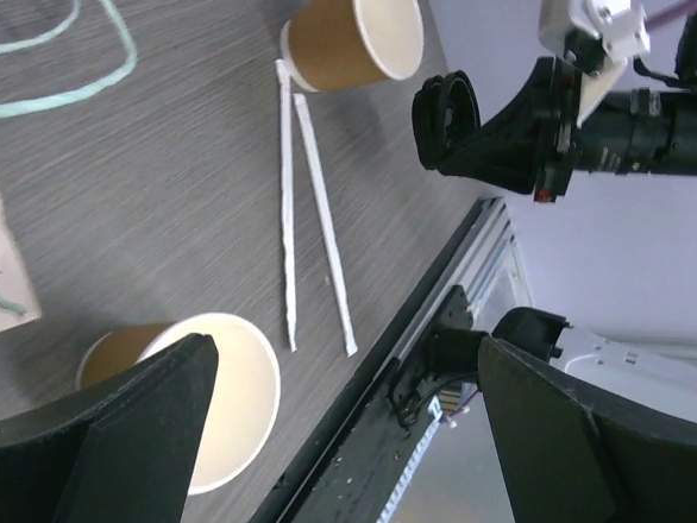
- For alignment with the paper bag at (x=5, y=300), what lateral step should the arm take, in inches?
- 4.5 inches to the left
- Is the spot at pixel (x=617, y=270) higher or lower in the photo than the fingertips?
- higher
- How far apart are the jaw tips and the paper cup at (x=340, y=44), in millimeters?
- 275 millimeters
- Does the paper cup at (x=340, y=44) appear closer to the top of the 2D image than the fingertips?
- yes
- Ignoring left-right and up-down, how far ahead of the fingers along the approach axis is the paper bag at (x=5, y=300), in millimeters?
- 16 millimeters
